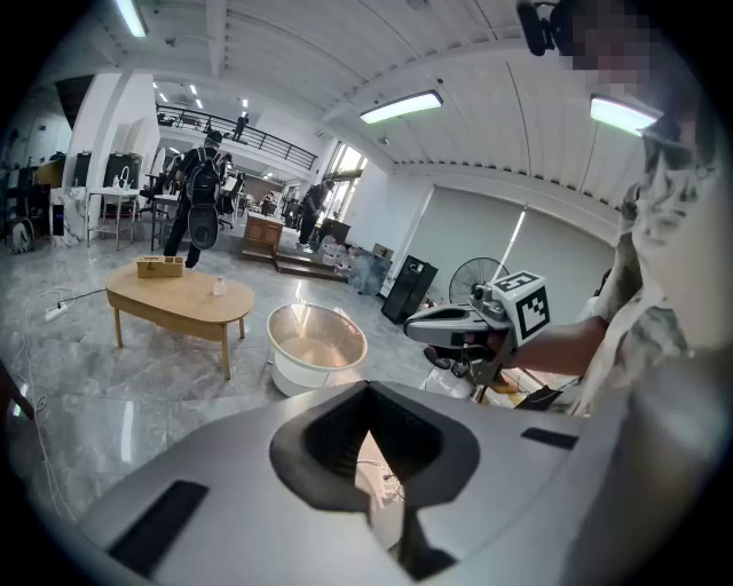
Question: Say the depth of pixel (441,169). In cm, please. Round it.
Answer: About 264 cm

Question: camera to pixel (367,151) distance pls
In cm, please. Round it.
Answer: About 297 cm

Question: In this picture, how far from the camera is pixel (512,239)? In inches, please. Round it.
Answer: About 82 in

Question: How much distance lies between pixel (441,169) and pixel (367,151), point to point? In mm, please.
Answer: About 1550 mm

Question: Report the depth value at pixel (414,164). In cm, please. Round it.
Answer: About 305 cm

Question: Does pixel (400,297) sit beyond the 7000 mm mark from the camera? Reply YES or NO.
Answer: NO

